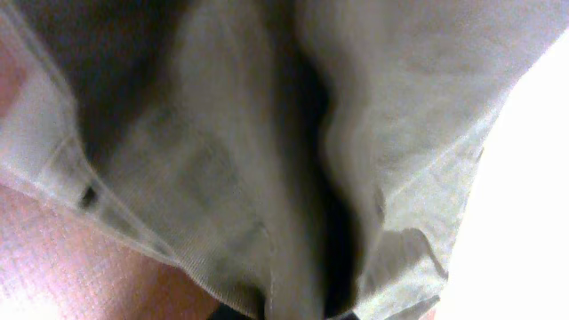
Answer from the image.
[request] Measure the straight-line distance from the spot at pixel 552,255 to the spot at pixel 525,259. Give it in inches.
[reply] 1.1 in.
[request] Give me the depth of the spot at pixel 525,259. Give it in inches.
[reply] 12.8 in.
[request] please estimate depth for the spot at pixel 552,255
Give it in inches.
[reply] 11.8 in.
